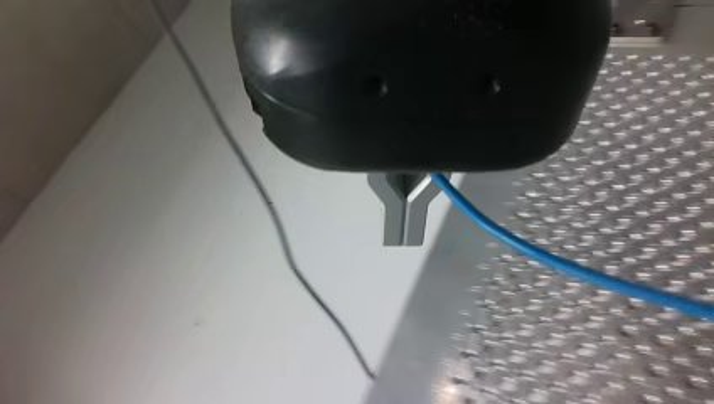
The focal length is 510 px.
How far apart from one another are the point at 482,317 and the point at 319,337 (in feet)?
3.004

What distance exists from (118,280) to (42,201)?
2.401 ft

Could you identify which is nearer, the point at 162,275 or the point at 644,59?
the point at 644,59

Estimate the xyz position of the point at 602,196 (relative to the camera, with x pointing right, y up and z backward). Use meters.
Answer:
(0.182, 0.017, -0.390)

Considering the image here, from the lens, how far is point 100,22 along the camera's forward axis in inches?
83.44

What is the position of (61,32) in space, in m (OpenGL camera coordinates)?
(-1.174, 0.722, -1.997)

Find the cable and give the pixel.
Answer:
(539, 256)

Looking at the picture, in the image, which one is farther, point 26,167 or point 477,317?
point 26,167

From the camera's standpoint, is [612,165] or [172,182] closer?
[612,165]

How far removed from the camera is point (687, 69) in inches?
16.60

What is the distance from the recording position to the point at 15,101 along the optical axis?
191.8 cm

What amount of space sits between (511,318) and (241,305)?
3.676ft

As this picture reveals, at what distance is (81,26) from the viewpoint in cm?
205.4

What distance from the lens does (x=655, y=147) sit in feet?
1.296

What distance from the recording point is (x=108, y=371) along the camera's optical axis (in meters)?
1.449

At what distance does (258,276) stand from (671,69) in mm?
1163

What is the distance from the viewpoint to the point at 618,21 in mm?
476

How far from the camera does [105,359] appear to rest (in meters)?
1.478
